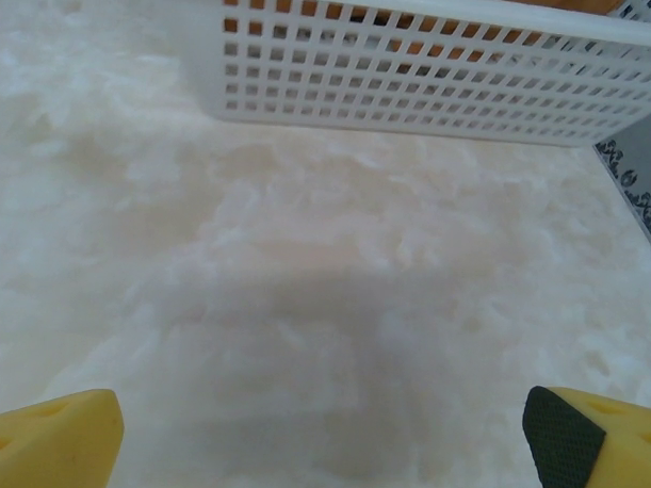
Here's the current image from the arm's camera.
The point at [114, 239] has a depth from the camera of 0.200m.
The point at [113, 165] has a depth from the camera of 0.223m.
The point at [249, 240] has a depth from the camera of 0.214m.
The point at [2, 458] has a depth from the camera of 0.063m.
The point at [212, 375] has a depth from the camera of 0.175m.
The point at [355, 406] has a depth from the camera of 0.180m.
